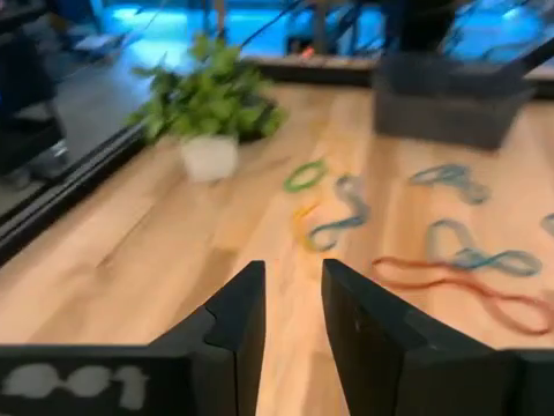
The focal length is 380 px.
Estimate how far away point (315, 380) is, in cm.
26.7
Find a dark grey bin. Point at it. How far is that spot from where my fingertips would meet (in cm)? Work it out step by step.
Where the fingertips would meet: pixel (298, 277), depth ≈ 11.0 cm
Dark grey bin: pixel (443, 110), depth ≈ 49.2 cm
Forward = object depth - fingertip depth = 49.2 - 11.0 = 38.2 cm
Right of the fingertips ≈ 22.8 cm
Down from the fingertips ≈ -15.3 cm
Distance = √(forward² + right² + down²) = √(38.2² + 22.8² + (-15.3)²) = 47.0 cm
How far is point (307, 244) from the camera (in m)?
0.38
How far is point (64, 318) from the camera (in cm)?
32.3
